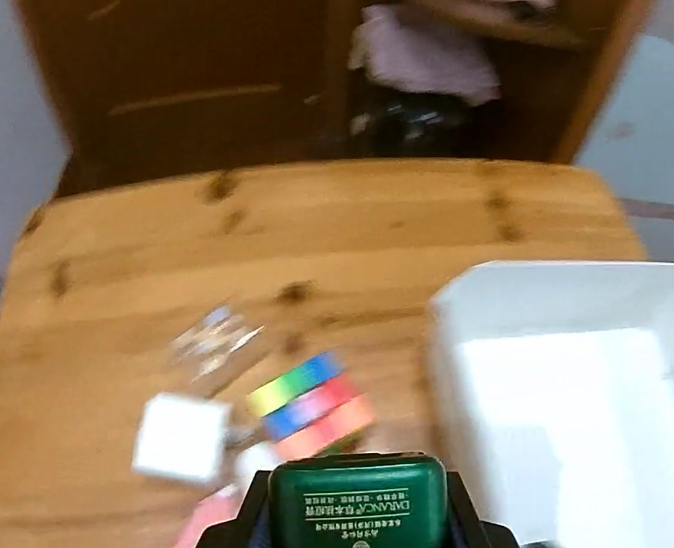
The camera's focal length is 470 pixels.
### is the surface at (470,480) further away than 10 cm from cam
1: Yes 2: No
1

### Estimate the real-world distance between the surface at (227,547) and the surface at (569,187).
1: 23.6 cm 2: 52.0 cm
2

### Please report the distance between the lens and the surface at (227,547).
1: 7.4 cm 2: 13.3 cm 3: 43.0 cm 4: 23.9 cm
1

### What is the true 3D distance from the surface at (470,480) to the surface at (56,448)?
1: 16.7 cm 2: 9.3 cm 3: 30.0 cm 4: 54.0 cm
3

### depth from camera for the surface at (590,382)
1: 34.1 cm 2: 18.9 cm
1

